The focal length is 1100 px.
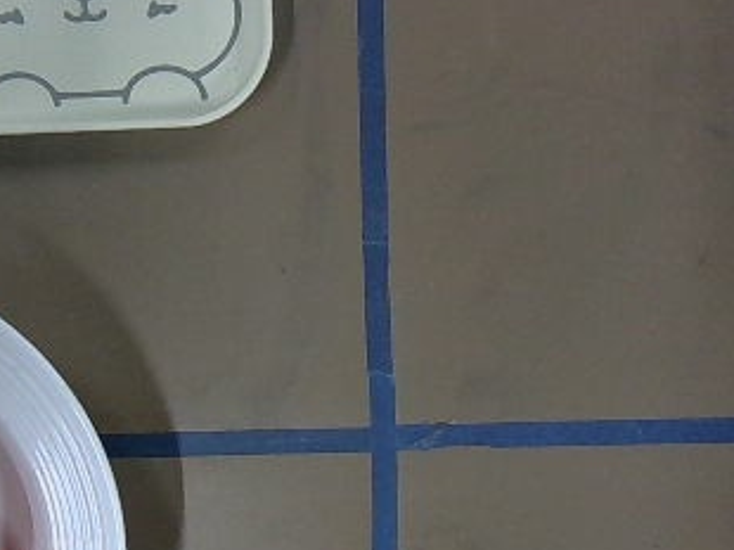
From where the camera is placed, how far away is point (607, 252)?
0.427m

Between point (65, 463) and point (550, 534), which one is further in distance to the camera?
point (550, 534)

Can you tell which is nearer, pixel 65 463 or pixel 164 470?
pixel 65 463

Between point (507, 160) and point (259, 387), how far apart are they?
129 mm

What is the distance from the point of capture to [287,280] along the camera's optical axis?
1.398 feet

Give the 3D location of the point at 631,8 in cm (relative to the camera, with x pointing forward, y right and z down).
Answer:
(42.2, 9.8, -9.8)

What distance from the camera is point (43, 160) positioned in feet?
1.387

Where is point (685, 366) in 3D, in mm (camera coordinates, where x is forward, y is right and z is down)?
(429, 123, 35)

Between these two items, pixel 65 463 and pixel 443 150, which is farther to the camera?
pixel 443 150

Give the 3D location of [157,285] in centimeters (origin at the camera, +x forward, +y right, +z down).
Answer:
(42.6, -8.1, 0.4)

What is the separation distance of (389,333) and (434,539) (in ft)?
0.276

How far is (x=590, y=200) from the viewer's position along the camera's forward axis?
1.396ft

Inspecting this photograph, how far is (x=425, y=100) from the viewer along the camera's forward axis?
0.423 metres

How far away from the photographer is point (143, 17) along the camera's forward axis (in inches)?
16.48

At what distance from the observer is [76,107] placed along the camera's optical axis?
1.378 feet

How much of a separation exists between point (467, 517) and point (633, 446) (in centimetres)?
7.0

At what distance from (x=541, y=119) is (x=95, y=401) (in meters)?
0.203

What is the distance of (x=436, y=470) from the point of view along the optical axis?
16.95 inches

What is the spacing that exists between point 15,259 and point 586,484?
0.240 m

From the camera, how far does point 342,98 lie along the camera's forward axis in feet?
1.386

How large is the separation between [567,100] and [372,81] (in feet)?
0.240
